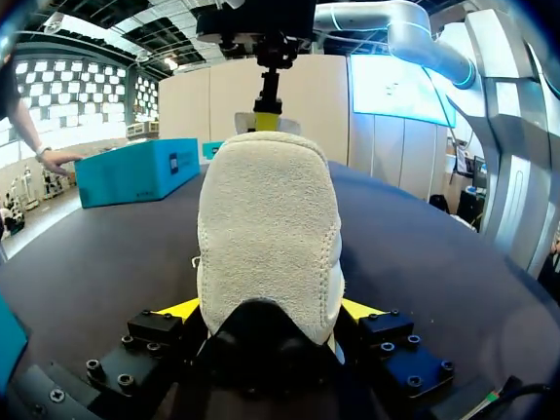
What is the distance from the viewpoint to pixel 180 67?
4230 mm

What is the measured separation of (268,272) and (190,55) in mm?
6378

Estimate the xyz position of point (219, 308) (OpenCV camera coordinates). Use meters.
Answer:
(-0.022, 0.036, 0.068)

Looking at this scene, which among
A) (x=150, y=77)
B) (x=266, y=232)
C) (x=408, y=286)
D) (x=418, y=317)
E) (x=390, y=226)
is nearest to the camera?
(x=266, y=232)

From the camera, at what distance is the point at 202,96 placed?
2.109 meters

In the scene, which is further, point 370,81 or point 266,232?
point 370,81

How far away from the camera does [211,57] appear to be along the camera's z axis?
414.9 cm

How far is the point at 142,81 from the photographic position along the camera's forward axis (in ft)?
13.279

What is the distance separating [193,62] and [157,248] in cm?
614.5

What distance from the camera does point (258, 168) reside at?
0.074 meters

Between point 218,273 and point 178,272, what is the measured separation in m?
0.146

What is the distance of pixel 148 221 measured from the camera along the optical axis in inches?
12.06

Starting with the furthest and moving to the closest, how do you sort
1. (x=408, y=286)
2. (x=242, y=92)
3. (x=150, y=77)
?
(x=150, y=77) → (x=242, y=92) → (x=408, y=286)

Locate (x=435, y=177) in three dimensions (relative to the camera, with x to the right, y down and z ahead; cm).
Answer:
(213.6, -47.3, 220.9)

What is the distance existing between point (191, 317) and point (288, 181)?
7.0 centimetres

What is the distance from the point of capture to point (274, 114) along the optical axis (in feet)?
0.527

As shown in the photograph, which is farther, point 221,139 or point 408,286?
point 221,139

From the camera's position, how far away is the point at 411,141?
2.108 meters

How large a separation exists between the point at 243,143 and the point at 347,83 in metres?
2.367

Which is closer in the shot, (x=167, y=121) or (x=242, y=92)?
(x=242, y=92)

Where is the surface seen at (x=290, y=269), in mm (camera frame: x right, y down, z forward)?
(4, 20, 68)

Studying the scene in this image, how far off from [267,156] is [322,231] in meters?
0.034

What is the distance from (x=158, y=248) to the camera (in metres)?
0.227
